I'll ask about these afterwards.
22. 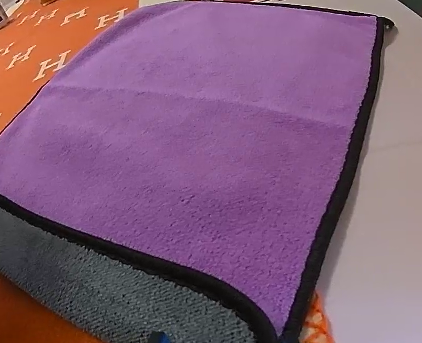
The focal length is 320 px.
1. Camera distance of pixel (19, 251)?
~0.158 m
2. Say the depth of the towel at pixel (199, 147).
~0.190 m
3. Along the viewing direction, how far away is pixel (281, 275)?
~0.131 m
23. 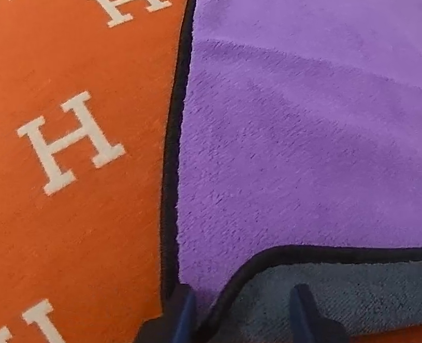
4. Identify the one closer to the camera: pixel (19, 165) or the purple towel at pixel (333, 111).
Pixel (19, 165)
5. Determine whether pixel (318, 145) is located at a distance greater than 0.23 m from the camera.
No
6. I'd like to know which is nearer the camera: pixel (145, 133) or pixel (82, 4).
Pixel (145, 133)
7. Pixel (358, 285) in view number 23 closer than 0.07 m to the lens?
No
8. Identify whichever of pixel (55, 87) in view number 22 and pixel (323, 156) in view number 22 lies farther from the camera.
Pixel (55, 87) in view number 22
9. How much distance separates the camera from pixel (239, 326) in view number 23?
~0.120 m
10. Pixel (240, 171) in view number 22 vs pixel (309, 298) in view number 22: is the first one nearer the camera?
No
